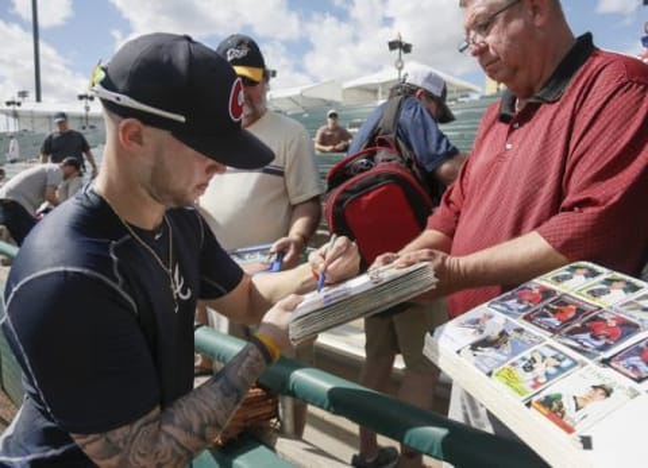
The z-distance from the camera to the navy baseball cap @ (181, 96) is 1363 mm.
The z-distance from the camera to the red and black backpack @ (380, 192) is 2072 mm.
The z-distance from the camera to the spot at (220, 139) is 1407 mm.
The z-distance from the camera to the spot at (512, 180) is 1609 mm.
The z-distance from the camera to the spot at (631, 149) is 1474 mm.
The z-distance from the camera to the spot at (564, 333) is 1236 mm.
